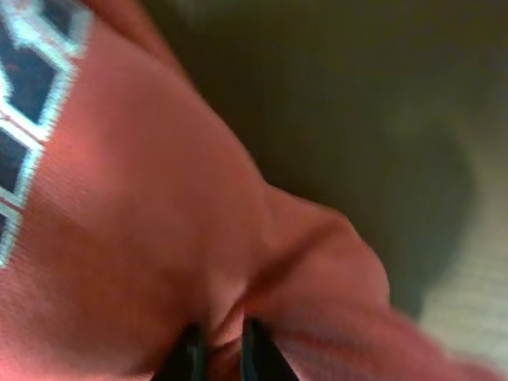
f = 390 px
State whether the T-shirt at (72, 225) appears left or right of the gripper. Looks like left.
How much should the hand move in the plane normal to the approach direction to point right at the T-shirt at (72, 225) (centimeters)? It's 3.4 centimeters to the left and 3.2 centimeters up in the gripper's frame.
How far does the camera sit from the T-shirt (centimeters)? Maybe 8.8 centimeters.
